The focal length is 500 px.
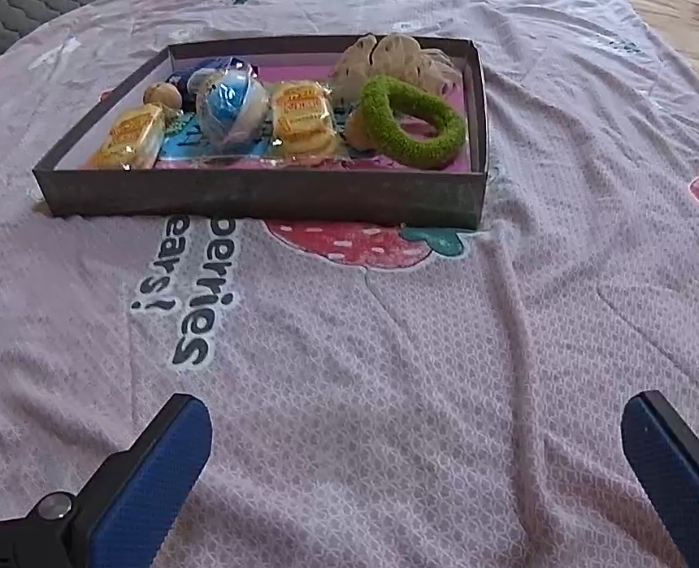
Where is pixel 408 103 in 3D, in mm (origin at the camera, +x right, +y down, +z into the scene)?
(38, -122, 322)

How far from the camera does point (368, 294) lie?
22.8 cm

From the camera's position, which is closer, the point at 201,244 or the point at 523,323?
the point at 523,323

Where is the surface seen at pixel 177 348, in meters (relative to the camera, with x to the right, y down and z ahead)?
(-0.076, 0.028, 0.209)

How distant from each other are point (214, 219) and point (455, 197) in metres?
0.138

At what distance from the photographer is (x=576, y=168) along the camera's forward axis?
29.7cm

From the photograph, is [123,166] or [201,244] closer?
[201,244]

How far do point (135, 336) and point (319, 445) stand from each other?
4.17 inches

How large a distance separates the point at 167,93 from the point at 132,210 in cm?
12.1

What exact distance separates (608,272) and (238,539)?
202mm

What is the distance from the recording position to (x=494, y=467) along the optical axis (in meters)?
0.157

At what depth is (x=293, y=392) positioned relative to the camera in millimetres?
186

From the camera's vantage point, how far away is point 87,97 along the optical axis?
44.1cm

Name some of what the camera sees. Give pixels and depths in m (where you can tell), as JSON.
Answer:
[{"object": "tray", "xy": [262, 193], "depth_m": 0.272}, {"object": "blue-and-white round packet", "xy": [234, 108], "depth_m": 0.296}, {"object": "green ring", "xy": [413, 124]}, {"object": "bed sheet", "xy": [506, 336], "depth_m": 0.201}, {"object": "small walnut", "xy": [165, 96], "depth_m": 0.359}]

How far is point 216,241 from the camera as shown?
272 mm

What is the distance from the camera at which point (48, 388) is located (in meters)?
0.193

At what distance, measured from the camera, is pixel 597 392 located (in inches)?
6.82

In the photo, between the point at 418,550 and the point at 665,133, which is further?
the point at 665,133
